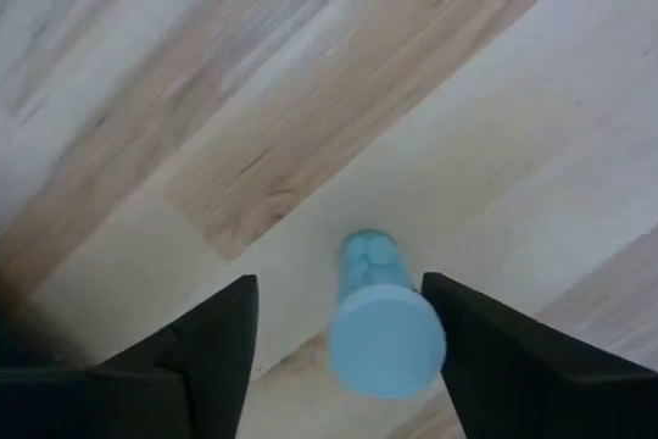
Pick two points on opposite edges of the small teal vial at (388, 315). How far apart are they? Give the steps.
True size ≈ 2.3 cm
Endpoints: (337, 308), (441, 323)
Size in pixels = √((441 - 337)² + (323 - 308)²) = 105 px
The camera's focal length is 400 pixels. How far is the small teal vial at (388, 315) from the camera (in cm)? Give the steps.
Distance = focal length × true size / size in pixels = 400 × 2.3 / 105 = 8.8 cm
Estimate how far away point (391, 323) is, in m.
0.09
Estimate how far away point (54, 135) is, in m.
0.14
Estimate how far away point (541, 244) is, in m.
0.14
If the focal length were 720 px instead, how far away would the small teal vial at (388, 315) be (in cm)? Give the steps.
Distance = focal length × true size / size in pixels = 720 × 2.3 / 105 = 15.8 cm
